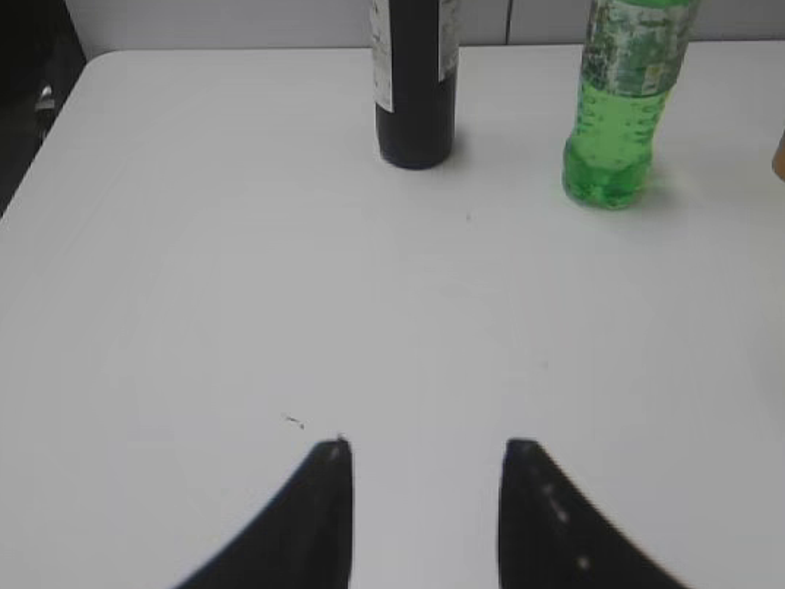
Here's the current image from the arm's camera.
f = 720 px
how far left-right is the sprite relative to the hand
[a] left by 0.122 meters [b] right by 0.122 meters
b
If the hand keeps moving straight where it points, how far until the fingertips are level with the sprite?
[a] 0.164 meters [b] 0.348 meters
b
Forward distance along the approach axis, fingertips to the wine bottle?
[a] 0.093 meters [b] 0.397 meters [c] 0.820 meters [d] 0.192 meters
b
gripper axis vs the wine bottle: inside 0.032 meters?
[a] No [b] Yes
a
In the gripper frame, how far must I translate up or down so I'm aligned with the sprite?
[a] up by 0.036 meters [b] down by 0.036 meters
a
